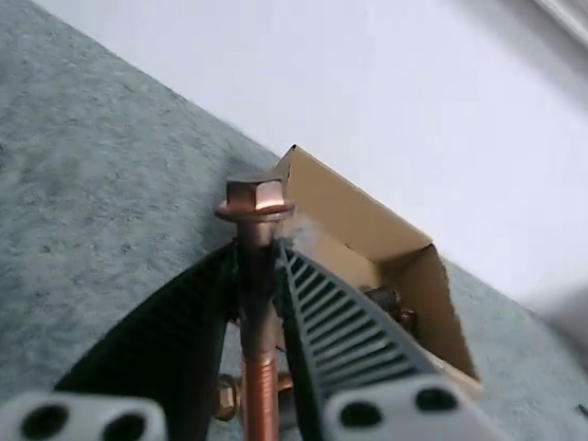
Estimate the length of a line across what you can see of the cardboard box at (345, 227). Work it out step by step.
Physical span: about 17.5 cm
Edges: (276, 168), (460, 325)
Span in the image = sqrt((460 - 276)^2 + (325 - 168)^2) = 242 px
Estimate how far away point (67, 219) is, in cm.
25.6
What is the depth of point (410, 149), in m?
0.460
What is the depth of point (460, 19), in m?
0.394
